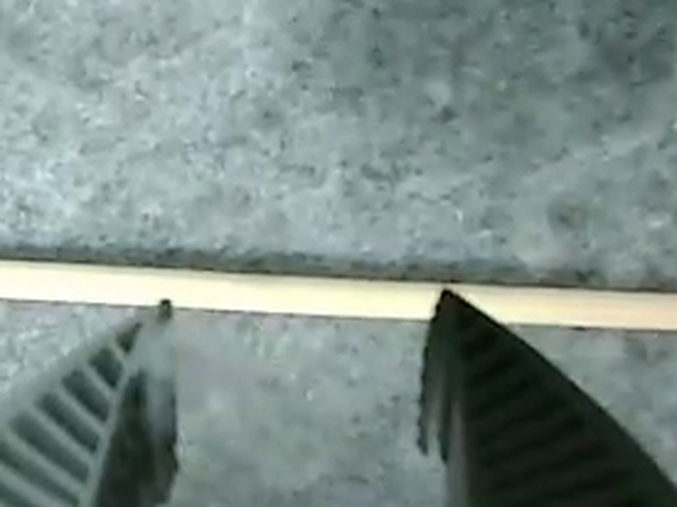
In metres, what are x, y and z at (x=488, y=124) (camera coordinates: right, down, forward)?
(0.022, -0.019, 0.160)

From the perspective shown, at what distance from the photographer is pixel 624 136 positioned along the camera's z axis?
0.535 feet

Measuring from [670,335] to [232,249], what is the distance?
0.07 m

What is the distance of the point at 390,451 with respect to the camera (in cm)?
19.7

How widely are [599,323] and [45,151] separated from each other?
90 mm

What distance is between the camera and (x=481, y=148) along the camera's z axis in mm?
163

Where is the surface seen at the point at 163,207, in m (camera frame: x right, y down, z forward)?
(-0.026, -0.007, 0.166)

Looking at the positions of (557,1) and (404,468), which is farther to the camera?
(404,468)

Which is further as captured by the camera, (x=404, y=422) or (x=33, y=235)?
(x=404, y=422)

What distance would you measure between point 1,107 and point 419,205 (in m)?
0.06

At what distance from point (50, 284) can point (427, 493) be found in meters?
0.08

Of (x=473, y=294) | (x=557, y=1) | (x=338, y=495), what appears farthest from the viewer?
(x=338, y=495)

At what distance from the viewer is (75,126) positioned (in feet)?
0.52

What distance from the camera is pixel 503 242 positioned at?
0.566 feet

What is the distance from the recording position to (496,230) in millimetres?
171

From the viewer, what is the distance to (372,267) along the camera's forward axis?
0.571 feet

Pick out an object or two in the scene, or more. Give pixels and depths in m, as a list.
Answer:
- single chopstick (215, 284): 0.172 m

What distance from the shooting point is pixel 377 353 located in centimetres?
18.4
